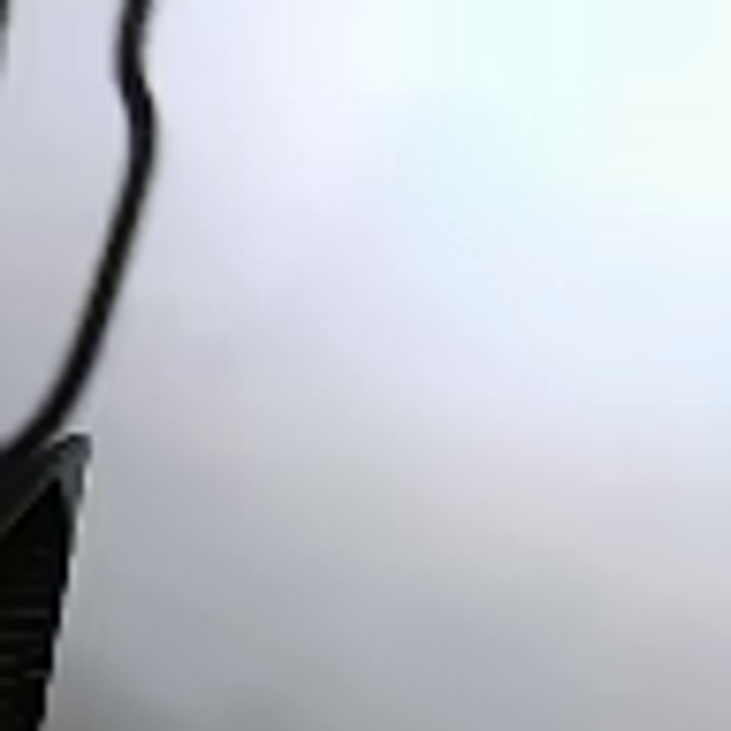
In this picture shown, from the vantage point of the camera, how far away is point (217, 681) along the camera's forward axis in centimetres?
31.1

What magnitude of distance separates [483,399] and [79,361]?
0.070 meters

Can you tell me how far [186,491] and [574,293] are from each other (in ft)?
0.246

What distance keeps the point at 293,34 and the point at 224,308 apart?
4.6 cm

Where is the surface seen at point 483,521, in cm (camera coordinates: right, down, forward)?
(1.9, 2.4, 29.0)

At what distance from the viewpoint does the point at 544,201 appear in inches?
10.89

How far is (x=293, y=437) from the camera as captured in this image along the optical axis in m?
0.298

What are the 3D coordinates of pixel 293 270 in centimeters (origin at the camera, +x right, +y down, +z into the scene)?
(-1.2, -1.5, 29.3)

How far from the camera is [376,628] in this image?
29.9 cm

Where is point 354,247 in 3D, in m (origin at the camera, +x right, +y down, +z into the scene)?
(-0.002, -0.019, 0.288)

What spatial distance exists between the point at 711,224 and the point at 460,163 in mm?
40

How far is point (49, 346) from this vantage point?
31.0cm

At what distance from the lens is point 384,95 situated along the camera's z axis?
0.925ft

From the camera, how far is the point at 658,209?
27.1 cm

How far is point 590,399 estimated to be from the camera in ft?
0.918

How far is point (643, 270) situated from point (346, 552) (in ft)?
0.223

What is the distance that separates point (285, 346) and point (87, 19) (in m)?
0.062

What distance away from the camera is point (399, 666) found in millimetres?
299
